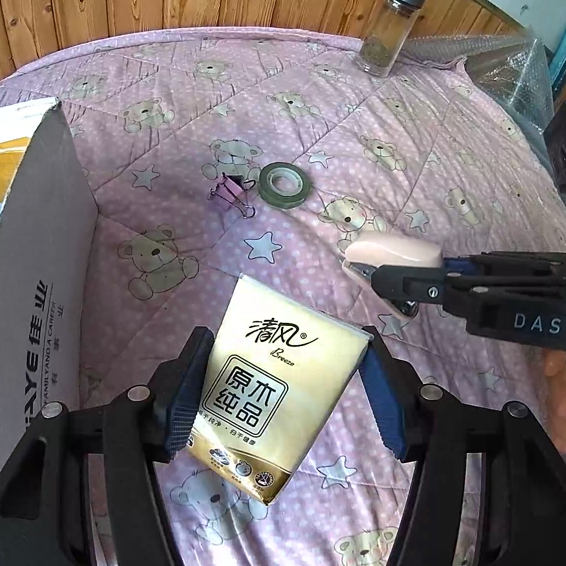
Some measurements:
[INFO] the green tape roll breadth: 5.0 cm
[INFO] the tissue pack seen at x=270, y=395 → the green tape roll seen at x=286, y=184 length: 22.0 cm
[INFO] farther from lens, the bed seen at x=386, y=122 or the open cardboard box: the bed
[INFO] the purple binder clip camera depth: 25.3 cm
